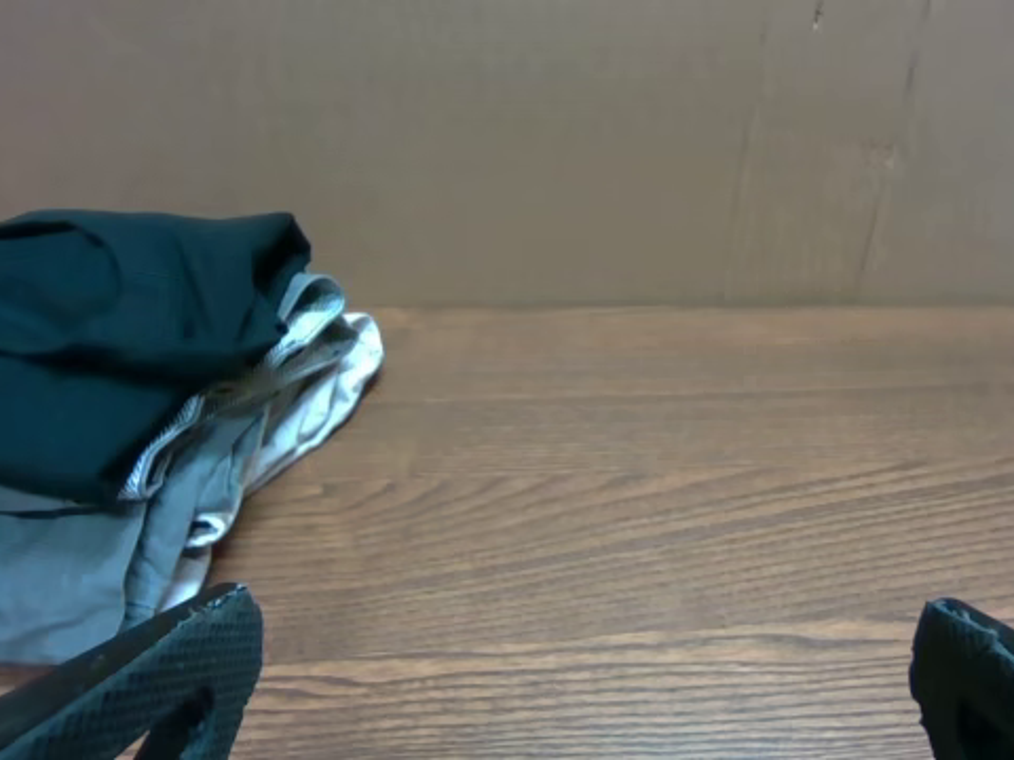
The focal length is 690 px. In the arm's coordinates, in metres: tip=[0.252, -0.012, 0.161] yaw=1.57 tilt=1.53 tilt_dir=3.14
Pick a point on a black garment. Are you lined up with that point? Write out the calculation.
Black garment: pixel (108, 309)
Spot straight below the gripper: below the picture
Gap right in the picture ≈ -0.200 m
Gap up in the picture ≈ 0.198 m
Picture right, in the arm's axes = (cos(yaw), sin(yaw)) = (cos(1.57), sin(1.57)) = (0.001, 1.000)
Picture up, in the arm's axes = (-sin(yaw), cos(yaw)) = (-1.000, 0.001)
Move = gap right · picture right + gap up · picture up = -0.200 · (0.001, 1.000) + 0.198 · (-1.000, 0.001) = (-0.198, -0.200) m
New position = tip + move = (0.252, -0.012) + (-0.198, -0.200) = (0.054, -0.212) m
Length of the move = √((-0.198)² + (-0.200)²) = 0.281 m
Lined up (within 0.02 m)? 0.281 ≥ 0.02, so no
